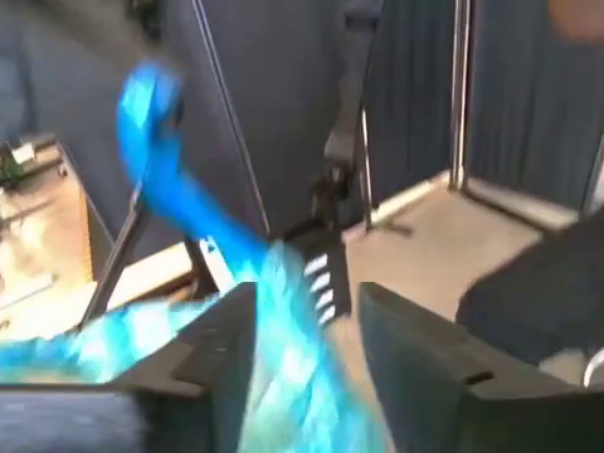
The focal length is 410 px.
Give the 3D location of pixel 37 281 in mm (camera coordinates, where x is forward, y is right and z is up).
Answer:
(2088, -1443, -298)

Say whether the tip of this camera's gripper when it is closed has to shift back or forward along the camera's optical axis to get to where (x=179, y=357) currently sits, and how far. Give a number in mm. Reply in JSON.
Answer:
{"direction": "back", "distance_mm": 46}

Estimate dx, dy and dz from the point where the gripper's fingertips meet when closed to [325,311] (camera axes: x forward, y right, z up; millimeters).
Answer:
(656, 41, -139)

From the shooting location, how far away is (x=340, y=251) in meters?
0.72

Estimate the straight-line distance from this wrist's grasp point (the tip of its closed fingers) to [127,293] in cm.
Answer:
62.5

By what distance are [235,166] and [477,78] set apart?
1162 mm

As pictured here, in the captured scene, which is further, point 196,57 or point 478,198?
point 478,198

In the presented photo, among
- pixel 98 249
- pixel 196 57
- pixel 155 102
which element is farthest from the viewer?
pixel 98 249

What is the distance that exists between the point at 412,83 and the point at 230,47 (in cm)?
89.4

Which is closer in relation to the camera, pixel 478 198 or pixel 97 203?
pixel 97 203

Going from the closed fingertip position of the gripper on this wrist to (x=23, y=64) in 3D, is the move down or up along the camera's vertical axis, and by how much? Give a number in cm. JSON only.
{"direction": "up", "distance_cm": 6.0}

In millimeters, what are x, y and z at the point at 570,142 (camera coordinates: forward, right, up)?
(1689, 1056, 330)

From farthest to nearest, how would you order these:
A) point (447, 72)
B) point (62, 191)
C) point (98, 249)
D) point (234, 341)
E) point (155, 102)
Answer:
point (62, 191) → point (98, 249) → point (447, 72) → point (155, 102) → point (234, 341)

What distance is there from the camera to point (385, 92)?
1.79 m

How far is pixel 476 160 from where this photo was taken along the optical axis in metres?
2.05

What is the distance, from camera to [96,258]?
214.1 centimetres

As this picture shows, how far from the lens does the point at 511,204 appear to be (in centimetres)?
194.2

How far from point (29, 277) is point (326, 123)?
183.9cm

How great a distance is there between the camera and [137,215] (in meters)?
0.52

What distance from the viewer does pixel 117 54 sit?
9.6 centimetres

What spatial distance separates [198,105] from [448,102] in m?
1.24

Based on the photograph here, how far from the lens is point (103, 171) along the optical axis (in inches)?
48.92

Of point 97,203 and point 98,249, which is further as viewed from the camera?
point 98,249

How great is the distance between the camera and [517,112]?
178.7cm

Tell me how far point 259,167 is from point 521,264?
984mm

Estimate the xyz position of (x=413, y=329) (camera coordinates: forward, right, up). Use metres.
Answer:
(0.077, 0.020, -0.019)

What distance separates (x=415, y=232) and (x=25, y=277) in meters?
2.10
